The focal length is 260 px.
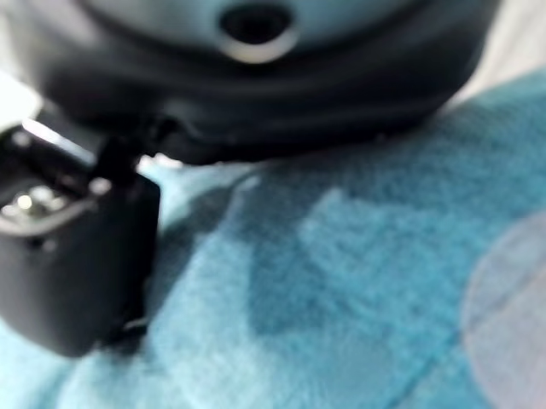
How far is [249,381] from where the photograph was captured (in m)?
0.06

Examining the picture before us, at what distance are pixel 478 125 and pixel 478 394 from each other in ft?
0.19

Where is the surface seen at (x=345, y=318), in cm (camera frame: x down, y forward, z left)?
(2.5, 6.0, -1.7)

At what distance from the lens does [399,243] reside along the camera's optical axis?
2.54 inches

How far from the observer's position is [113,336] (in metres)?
0.07

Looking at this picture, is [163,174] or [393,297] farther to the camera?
[163,174]

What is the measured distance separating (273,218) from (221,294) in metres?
0.03

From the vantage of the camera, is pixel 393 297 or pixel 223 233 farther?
pixel 223 233

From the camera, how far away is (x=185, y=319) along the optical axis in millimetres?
67

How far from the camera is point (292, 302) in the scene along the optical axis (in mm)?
62

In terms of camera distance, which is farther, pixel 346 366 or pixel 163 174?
pixel 163 174

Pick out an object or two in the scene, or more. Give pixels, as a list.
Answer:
- cloth [341, 282]

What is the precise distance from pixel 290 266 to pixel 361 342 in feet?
0.08

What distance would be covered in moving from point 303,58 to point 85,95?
0.04 meters

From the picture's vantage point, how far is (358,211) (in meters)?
0.07

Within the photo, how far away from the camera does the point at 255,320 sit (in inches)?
2.41

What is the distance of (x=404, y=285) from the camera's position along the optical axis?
6.2cm

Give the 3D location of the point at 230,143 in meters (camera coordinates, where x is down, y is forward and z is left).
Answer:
(-0.019, 0.071, 0.012)
